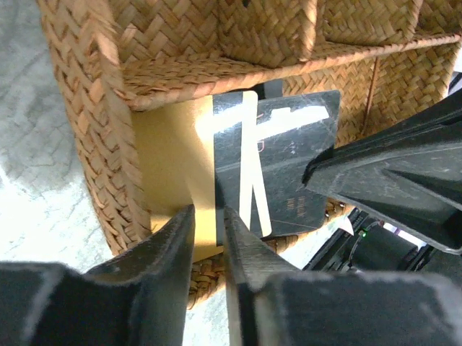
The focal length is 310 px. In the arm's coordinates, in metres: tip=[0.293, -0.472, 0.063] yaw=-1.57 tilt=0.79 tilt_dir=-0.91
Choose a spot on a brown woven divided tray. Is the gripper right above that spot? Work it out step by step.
Brown woven divided tray: at (147, 54)
Going straight down, the gripper lands at: (204, 209)
Error right in the picture ≈ -0.004 m
Error up in the picture ≈ 0.068 m
Picture right, in the arm's axes = (cos(yaw), sin(yaw)) = (cos(-1.57), sin(-1.57)) = (0.001, -1.000)
Picture up, in the arm's axes = (-sin(yaw), cos(yaw)) = (1.000, 0.001)
Move = error right × picture right + error up × picture up = -0.004 × (0.001, -1.000) + 0.068 × (1.000, 0.001) = (0.068, 0.004) m
Target = tip + move = (0.293, -0.472) + (0.068, 0.004) = (0.361, -0.468) m
Length of the move = √(0.068² + 0.004²) = 0.068 m
Lined up (within 0.02 m)? 0.068 ≥ 0.02, so no
